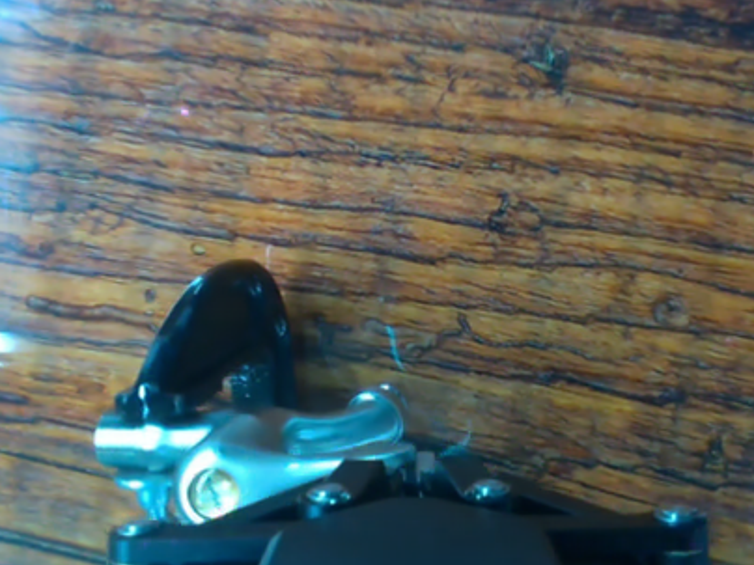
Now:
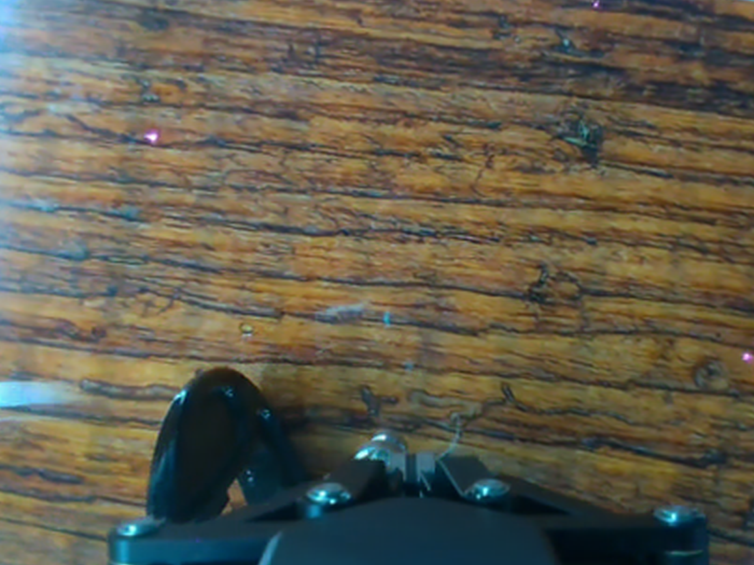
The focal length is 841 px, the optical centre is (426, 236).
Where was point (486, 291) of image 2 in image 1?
[445, 219]
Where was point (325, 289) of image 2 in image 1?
[280, 212]
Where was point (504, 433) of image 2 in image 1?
[460, 365]
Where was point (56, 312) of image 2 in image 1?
[4, 226]
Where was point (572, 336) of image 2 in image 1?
[531, 268]
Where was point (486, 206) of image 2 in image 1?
[447, 130]
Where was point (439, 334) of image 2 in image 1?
[396, 262]
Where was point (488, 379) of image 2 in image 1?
[444, 310]
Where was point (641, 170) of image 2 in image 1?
[607, 98]
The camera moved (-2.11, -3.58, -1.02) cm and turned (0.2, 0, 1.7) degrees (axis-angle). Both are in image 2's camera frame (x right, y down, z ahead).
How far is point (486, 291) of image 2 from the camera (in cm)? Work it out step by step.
In image 1: (445, 219)
Lens distortion: small
Corrected for the turn = (445, 219) rotated by (-0.2, 0, -1.7) degrees = (445, 221)
Parallax in y = 221 - 291 = -70 px
Pixels from centre = 221 - 236 = -15 px
Depth = (focal length · move down - pixels from centre · move ahead) / parallax = (841 · (-3.58) - (-15) · (-1.02)) / (-70) = (-3010.78 - 15.3) / (-70) = -3026.08 / (-70) = 43.2 cm
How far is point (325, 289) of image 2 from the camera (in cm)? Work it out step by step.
In image 1: (280, 212)
Lens distortion: small
Corrected for the turn = (280, 212) rotated by (-0.2, 0, -1.7) degrees = (279, 219)
Parallax in y = 219 - 289 = -70 px
Pixels from centre = 219 - 236 = -17 px
Depth = (focal length · move down - pixels from centre · move ahead) / parallax = (841 · (-3.58) - (-17) · (-1.02)) / (-70) = (-3010.78 - 17.34) / (-70) = -3028.12 / (-70) = 43.3 cm
